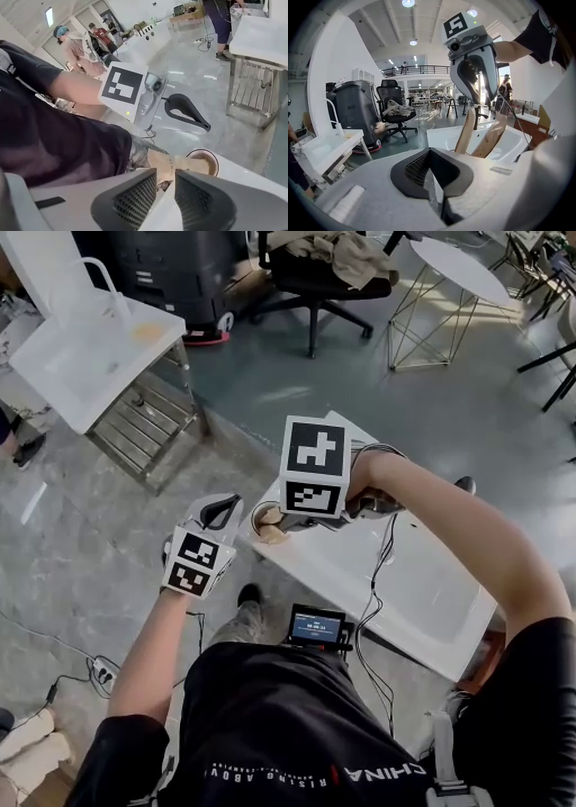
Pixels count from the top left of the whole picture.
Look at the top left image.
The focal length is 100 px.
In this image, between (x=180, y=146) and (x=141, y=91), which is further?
(x=180, y=146)

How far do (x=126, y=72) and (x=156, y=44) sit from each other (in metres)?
2.926

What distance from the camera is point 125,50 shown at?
6.938 ft

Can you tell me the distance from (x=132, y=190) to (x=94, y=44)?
182.7 cm

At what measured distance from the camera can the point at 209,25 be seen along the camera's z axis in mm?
2089

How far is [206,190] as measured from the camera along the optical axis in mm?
55

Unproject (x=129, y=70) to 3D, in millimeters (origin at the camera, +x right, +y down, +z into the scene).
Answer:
(-24, -70, 162)

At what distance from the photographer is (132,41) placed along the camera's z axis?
2.210 meters

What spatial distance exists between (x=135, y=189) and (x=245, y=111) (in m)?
1.331

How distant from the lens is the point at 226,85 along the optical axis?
1.090m

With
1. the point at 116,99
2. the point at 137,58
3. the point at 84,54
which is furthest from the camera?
the point at 137,58

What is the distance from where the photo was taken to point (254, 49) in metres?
0.299

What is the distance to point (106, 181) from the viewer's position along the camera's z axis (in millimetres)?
74

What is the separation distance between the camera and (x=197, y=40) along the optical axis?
1.930 metres

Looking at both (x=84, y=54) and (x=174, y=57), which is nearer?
(x=84, y=54)

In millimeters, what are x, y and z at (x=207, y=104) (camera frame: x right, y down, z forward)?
(770, -144, 1137)

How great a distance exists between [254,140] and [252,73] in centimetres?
91.7
